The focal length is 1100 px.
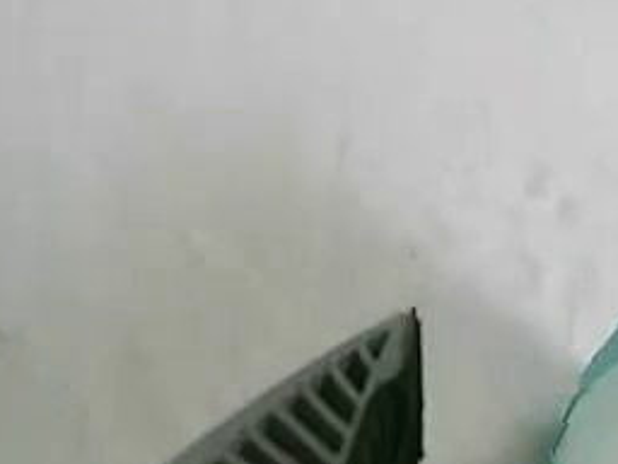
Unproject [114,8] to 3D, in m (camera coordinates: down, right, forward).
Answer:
(-0.062, -0.053, 0.307)

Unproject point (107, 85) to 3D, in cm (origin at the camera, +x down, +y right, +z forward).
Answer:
(-4.0, -5.4, 30.3)

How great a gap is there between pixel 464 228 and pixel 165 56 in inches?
3.70

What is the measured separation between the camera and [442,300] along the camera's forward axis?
0.288 metres

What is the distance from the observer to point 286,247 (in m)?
0.293

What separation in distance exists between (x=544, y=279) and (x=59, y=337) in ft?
0.407

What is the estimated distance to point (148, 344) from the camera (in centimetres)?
29.0

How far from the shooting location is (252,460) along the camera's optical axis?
0.350ft

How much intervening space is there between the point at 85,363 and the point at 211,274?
37 millimetres

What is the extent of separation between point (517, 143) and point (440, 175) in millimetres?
23

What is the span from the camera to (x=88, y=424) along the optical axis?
0.943 ft

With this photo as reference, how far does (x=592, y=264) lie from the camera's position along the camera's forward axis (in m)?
0.287

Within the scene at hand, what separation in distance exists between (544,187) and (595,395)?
5.5 cm

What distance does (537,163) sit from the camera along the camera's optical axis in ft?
0.960

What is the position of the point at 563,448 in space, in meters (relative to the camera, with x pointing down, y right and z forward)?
(0.055, 0.064, 0.280)

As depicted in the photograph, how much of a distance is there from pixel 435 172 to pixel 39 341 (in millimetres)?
109

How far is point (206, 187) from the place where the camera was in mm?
297

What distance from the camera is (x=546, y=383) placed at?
283mm
